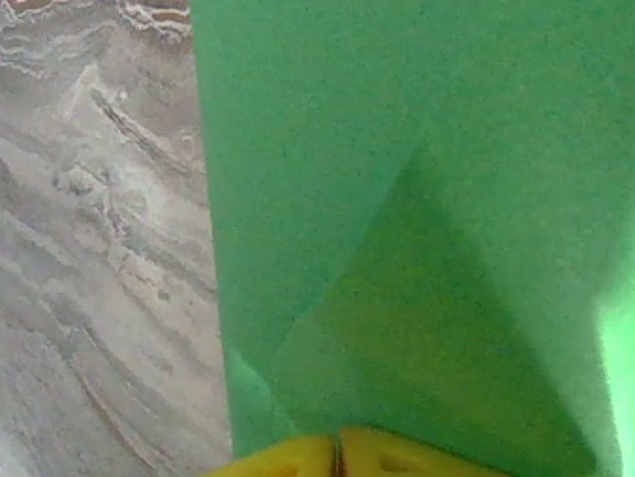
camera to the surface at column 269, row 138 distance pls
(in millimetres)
Roughly 93mm
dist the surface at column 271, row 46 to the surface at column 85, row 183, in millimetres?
Roughly 55mm
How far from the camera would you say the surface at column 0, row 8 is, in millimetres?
Roughly 138mm
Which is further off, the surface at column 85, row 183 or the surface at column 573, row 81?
The surface at column 85, row 183
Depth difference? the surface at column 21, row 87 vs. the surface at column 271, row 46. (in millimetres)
Roughly 49mm
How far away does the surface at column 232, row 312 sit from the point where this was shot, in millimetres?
Roughly 107mm
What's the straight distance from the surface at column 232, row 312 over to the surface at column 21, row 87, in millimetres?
Roughly 66mm
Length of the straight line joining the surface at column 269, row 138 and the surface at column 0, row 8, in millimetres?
Roughly 77mm
